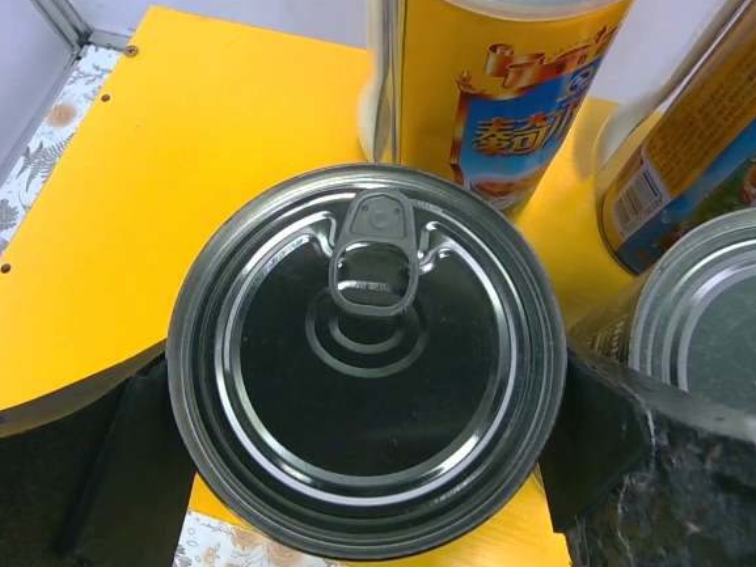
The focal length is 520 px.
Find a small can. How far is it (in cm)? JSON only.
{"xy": [364, 347], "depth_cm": 11.2}
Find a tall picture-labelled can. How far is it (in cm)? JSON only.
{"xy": [493, 30], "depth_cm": 11.7}
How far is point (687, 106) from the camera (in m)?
0.165
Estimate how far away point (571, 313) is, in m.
0.224
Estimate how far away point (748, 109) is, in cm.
13.9
